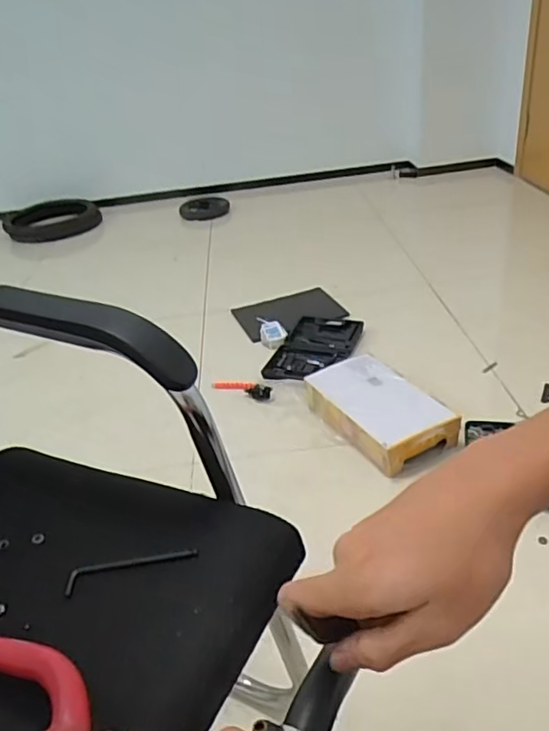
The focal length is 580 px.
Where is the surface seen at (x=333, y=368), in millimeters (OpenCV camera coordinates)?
(147, 9, 1446)

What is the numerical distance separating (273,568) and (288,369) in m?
1.100

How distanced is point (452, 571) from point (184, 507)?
0.380 m

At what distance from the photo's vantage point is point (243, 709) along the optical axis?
86.0 centimetres

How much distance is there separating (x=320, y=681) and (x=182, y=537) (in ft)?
0.908

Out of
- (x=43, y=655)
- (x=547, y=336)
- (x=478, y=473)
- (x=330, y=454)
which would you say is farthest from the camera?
(x=547, y=336)

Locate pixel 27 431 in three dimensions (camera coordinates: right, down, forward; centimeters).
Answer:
(-68.7, 18.5, 162.4)

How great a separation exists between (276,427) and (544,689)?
73.3 cm

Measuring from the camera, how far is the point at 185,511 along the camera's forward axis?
60.1cm

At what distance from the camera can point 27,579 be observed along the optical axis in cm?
55.2

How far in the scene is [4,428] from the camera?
160.5 centimetres

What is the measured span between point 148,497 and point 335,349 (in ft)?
3.624

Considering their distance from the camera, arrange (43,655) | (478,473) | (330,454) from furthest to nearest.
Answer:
(330,454) > (43,655) > (478,473)

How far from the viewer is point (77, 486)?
662 mm

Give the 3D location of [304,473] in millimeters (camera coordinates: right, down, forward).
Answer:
(69, 252, 1365)

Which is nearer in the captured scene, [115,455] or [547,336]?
[115,455]

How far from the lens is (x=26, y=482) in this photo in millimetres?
680

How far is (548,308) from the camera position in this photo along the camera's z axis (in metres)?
1.931

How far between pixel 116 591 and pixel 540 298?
1840mm

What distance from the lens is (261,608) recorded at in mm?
514

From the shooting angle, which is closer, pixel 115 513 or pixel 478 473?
pixel 478 473

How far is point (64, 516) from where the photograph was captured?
617 mm

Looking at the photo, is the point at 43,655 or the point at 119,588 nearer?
the point at 43,655
